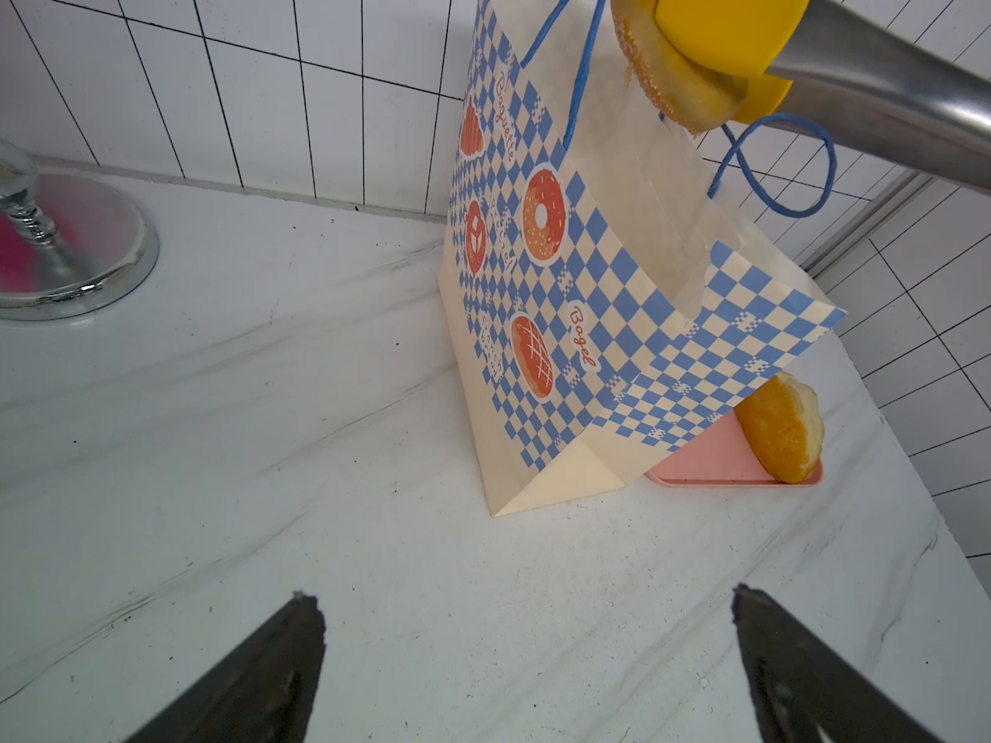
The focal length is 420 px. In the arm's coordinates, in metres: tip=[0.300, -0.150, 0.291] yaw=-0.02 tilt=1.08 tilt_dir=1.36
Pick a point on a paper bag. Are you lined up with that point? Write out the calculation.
Paper bag: at (627, 305)
Where the gripper would land if lowered straight down: (395, 646)
Gap right in the picture: about 0.053 m
Gap up in the picture: about 0.108 m
Picture right, in the arm's axes = (cos(yaw), sin(yaw)) = (cos(-0.02), sin(-0.02)) = (1.000, -0.020)
Picture up, in the arm's axes = (-sin(yaw), cos(yaw)) = (0.020, 1.000)
Move = gap right * picture right + gap up * picture up = 0.053 * (1.000, -0.020) + 0.108 * (0.020, 1.000) = (0.055, 0.107) m
Goal = tip + move = (0.300, -0.150) + (0.055, 0.107) = (0.355, -0.043) m
Distance to move = sqrt(0.055^2 + 0.107^2) = 0.120 m
Lined up (within 0.02 m)? 0.120 >= 0.02, so no
